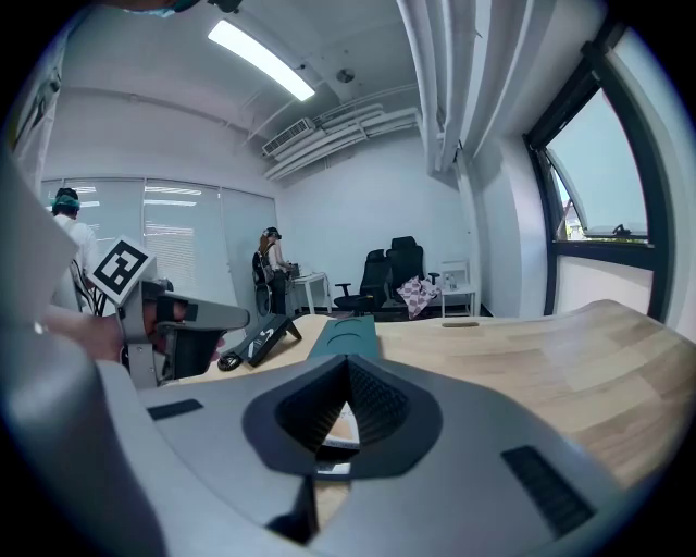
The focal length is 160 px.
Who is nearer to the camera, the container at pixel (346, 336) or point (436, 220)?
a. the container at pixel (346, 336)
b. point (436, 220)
a.
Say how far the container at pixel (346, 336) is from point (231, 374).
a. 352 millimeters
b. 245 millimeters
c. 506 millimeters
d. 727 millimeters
a.
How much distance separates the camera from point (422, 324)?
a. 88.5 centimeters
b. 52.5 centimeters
b.
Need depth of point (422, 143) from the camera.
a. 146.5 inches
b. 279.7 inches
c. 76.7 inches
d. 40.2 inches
c.
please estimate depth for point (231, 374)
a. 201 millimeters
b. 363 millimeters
b.
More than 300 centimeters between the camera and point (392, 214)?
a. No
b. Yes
a.
